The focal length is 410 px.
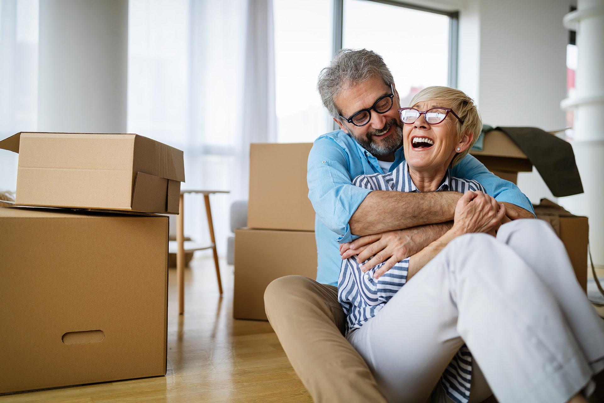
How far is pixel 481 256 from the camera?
0.63 metres

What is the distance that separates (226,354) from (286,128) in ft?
10.0

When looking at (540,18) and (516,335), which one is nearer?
(516,335)

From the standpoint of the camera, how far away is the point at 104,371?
1061 millimetres

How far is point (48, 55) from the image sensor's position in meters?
2.08

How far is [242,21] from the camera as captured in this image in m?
3.90

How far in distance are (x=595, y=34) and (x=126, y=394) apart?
4.28 m

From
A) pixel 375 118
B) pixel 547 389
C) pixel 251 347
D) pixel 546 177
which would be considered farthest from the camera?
pixel 546 177

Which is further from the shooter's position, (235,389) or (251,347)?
(251,347)

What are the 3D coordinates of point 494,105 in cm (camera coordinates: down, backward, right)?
(-102, -443, 206)

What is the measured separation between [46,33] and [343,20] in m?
2.93

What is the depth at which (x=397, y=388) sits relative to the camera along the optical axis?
0.76 m

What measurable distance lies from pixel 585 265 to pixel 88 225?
1.96 metres

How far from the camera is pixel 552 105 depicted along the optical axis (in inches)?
187

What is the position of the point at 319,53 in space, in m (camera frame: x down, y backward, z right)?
(-1.48, -4.15, 0.18)

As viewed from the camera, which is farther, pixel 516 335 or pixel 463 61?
pixel 463 61

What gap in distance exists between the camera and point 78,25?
210 cm

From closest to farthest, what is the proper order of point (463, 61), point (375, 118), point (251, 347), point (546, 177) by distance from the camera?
point (375, 118) → point (251, 347) → point (546, 177) → point (463, 61)

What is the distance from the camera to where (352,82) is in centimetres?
122

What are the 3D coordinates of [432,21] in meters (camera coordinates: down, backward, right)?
(-1.99, -4.57, 1.44)

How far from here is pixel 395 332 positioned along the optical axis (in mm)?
733

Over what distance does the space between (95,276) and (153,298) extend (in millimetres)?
155

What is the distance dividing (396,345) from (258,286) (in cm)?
110
